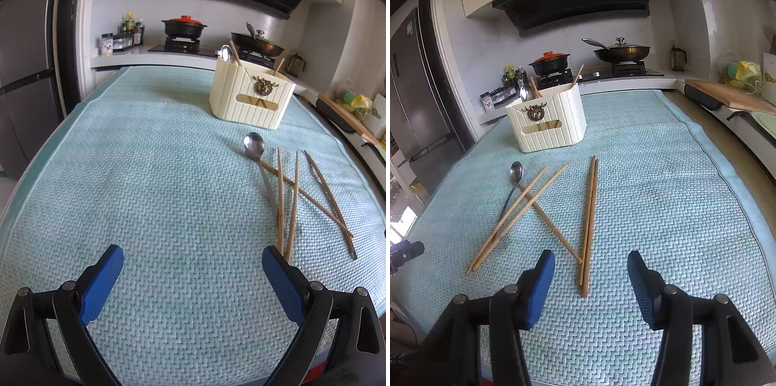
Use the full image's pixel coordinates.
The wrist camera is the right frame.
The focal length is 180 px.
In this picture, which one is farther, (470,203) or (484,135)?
(484,135)

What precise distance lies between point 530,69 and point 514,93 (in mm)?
285

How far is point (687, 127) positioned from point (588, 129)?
9.93 inches

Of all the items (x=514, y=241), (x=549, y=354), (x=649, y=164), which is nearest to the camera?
(x=549, y=354)

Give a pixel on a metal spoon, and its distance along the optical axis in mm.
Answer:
(514, 181), 327 mm

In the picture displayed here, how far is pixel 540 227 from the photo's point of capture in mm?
249

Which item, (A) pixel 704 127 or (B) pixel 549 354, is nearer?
(B) pixel 549 354

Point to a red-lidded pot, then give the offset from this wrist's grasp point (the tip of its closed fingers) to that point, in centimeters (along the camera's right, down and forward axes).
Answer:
[549, 62], offset (-19.8, -78.7, 70.1)

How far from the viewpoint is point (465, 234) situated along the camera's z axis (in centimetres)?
27.1

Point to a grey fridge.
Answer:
(412,98)

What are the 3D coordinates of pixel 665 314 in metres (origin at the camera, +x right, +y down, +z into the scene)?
(0.034, 0.051, 0.058)

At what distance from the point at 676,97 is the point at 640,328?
2.454ft

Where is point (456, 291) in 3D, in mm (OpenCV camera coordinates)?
(-185, 136, 186)

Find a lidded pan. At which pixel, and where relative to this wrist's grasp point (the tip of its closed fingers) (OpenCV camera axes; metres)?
[621,52], offset (0.177, -0.768, 0.582)

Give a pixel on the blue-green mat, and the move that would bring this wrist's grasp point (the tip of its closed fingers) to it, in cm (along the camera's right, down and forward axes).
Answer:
(652,207), offset (8.6, -2.6, 10.4)

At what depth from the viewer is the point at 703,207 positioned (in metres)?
0.210

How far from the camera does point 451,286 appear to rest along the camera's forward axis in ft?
0.632

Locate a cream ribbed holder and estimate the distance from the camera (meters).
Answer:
(548, 124), 0.376 meters

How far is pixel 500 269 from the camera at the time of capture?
20.5cm

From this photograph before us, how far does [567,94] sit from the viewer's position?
0.328m

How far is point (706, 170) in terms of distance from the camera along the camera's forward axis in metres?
0.260

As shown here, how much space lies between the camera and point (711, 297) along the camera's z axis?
12.7 cm

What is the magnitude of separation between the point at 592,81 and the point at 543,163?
630 mm
